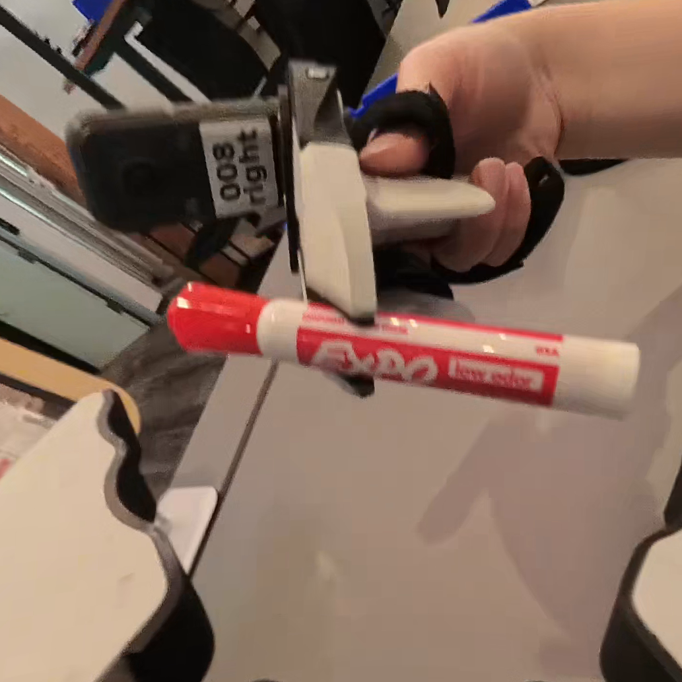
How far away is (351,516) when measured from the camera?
0.459 metres

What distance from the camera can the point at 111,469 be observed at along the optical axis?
9.6cm

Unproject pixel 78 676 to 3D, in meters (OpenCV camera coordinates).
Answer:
(-0.030, 0.039, 0.061)

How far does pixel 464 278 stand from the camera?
23.7 centimetres

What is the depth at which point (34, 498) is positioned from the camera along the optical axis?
90 mm

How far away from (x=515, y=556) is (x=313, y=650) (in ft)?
0.635

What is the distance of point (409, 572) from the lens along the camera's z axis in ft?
1.233

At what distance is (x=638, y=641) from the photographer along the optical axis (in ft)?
0.189

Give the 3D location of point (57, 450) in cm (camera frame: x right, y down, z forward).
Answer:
(-5.0, 2.1, 10.2)

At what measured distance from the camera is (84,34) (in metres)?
2.466

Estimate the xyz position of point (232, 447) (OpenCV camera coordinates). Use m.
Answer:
(-0.135, 0.148, 0.706)

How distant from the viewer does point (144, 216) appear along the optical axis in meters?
0.247

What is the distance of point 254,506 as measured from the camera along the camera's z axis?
58.9 cm
